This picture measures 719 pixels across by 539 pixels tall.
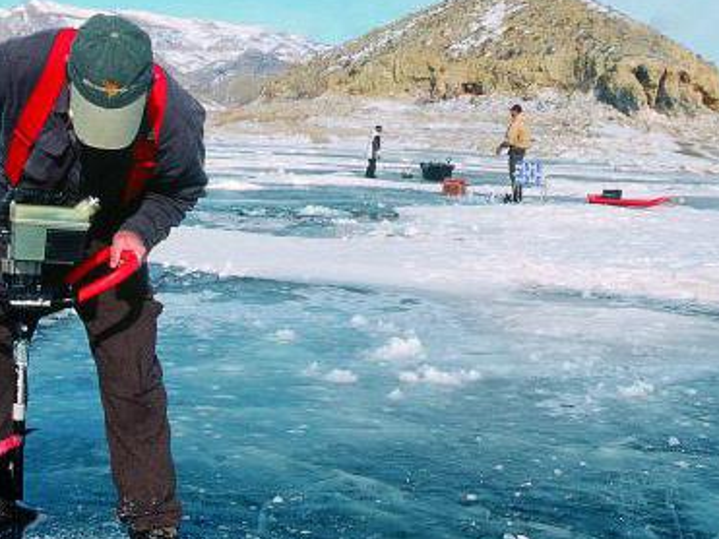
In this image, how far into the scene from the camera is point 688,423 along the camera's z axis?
495cm

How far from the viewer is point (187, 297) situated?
25.5 feet

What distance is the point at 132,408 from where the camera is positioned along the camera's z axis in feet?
10.00

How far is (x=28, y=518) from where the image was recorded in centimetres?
289

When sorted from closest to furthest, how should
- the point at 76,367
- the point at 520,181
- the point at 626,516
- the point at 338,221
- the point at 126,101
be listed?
the point at 126,101, the point at 626,516, the point at 76,367, the point at 338,221, the point at 520,181

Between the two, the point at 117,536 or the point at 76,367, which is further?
the point at 76,367

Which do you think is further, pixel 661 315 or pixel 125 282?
pixel 661 315

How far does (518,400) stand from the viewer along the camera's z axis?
522 centimetres

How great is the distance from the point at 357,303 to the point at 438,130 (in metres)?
58.6

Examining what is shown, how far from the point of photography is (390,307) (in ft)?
25.5

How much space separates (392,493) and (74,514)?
117 cm

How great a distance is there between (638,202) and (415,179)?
818cm

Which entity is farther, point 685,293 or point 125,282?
point 685,293

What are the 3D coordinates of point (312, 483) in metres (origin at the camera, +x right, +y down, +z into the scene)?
(-0.18, 0.83, 3.89)

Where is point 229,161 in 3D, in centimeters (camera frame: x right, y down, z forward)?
(-420, -348, 3276)

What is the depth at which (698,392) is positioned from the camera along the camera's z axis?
5.54 meters

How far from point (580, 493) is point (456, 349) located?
2.50 metres

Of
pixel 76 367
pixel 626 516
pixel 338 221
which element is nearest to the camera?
pixel 626 516

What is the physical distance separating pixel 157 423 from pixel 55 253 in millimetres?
715

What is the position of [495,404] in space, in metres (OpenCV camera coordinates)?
(0.70, 0.69, 5.15)

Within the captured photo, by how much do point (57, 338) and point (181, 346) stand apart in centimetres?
80

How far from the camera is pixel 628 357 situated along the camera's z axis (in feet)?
20.8

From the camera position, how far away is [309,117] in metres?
71.7
